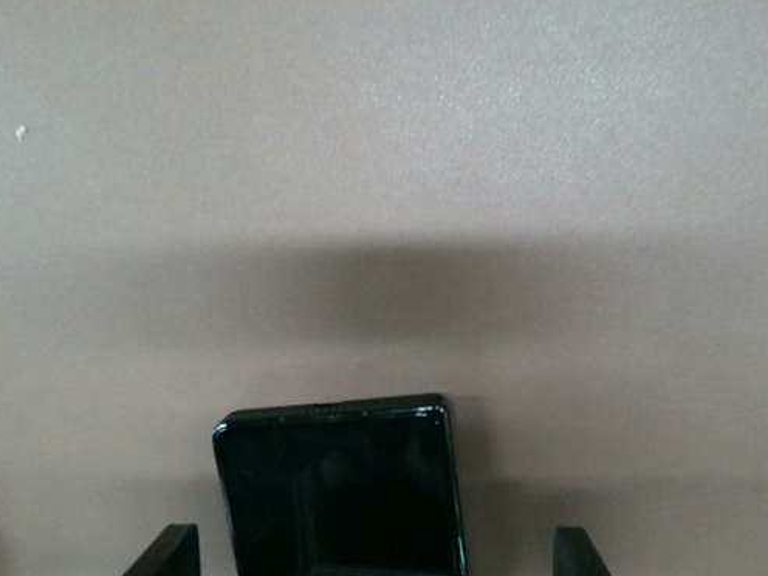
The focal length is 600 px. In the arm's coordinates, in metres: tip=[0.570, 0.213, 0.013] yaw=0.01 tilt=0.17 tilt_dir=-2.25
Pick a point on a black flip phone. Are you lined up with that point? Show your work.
Black flip phone: pixel (339, 491)
Spot straight below the gripper: (382, 522)
Gap right in the image: about -0.013 m
Gap up in the image: about 0.009 m
Image right, in the arm's axes = (cos(yaw), sin(yaw)) = (cos(0.01), sin(0.01)) = (1.000, 0.010)
Image up, in the arm's axes = (-sin(yaw), cos(yaw)) = (-0.010, 1.000)
Move = gap right * image right + gap up * image up = -0.013 * (1.000, 0.010) + 0.009 * (-0.010, 1.000) = (-0.013, 0.009) m
Goal = tip + move = (0.570, 0.213) + (-0.013, 0.009) = (0.557, 0.222) m
Distance to move = sqrt((-0.013)^2 + 0.009^2) = 0.016 m
Lined up (within 0.02 m)? 0.016 < 0.02, so yes
